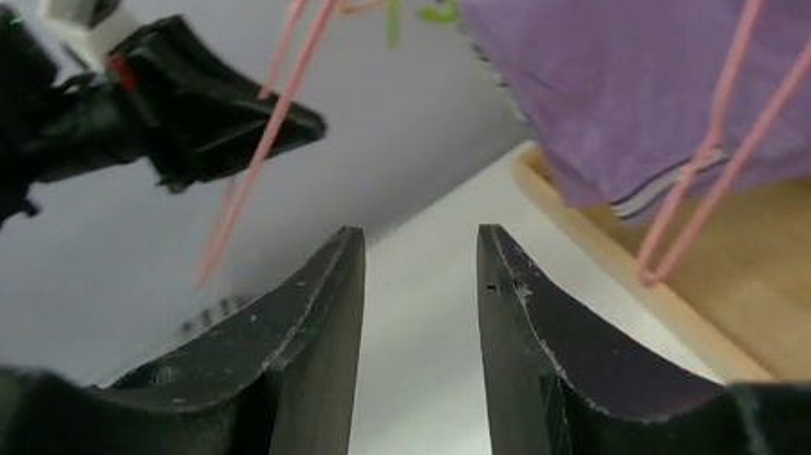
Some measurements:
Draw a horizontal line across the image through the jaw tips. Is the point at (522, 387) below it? yes
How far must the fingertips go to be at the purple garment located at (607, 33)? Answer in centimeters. roughly 40.4 cm
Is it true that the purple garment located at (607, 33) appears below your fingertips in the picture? no
